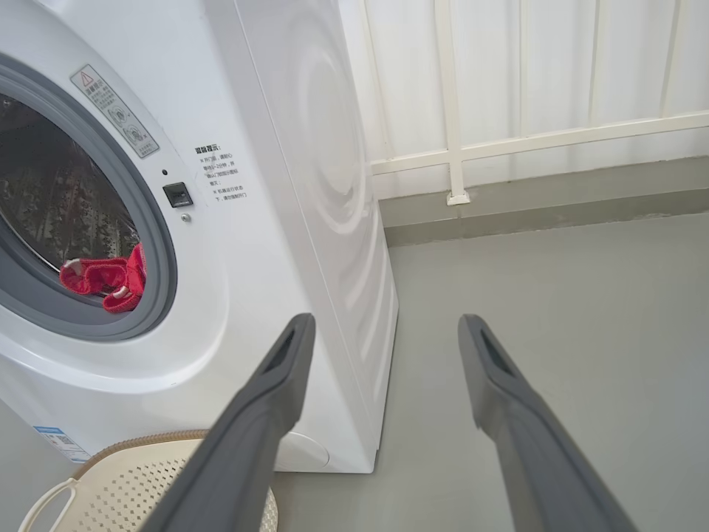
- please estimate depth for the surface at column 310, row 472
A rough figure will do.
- 55 centimeters.
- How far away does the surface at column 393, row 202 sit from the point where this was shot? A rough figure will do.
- 119 centimeters.
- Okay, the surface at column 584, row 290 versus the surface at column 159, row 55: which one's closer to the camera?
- The surface at column 159, row 55.
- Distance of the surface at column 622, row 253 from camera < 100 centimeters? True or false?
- True.
